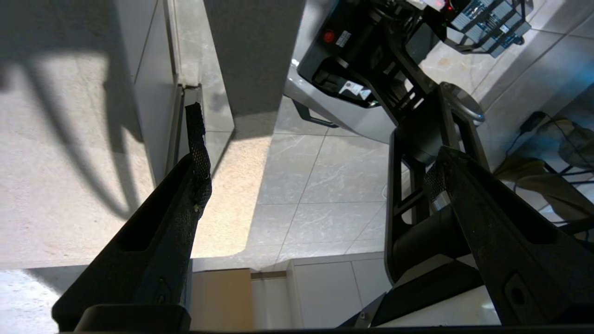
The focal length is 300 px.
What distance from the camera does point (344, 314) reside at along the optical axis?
2209 mm

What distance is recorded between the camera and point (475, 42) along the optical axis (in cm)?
74.2

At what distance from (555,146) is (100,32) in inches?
82.65

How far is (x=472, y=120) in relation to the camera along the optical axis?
0.57 m

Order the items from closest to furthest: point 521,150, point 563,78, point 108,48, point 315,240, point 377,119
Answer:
1. point 108,48
2. point 377,119
3. point 563,78
4. point 521,150
5. point 315,240

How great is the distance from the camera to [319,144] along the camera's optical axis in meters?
1.34

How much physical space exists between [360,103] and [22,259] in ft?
2.83

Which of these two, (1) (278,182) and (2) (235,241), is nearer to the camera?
(2) (235,241)

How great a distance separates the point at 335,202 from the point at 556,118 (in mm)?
1193

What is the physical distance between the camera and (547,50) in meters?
1.16

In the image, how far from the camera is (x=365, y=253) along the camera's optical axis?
2468mm

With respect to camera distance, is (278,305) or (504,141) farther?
(278,305)

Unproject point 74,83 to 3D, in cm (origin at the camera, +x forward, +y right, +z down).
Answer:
(8.7, -6.5, -2.4)

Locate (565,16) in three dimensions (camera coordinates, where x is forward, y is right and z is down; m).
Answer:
(1.046, 0.936, -0.527)

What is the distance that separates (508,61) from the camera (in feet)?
3.83

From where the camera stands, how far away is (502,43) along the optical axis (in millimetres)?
740

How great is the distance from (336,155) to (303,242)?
0.95 meters

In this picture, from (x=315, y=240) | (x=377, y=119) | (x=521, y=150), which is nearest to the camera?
(x=377, y=119)

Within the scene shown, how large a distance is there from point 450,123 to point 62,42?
0.55 m

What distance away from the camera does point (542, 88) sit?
131.6 cm

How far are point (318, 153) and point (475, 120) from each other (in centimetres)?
85.4

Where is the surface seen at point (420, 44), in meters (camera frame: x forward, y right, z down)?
(0.929, 0.378, -0.379)

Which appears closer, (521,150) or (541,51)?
(541,51)
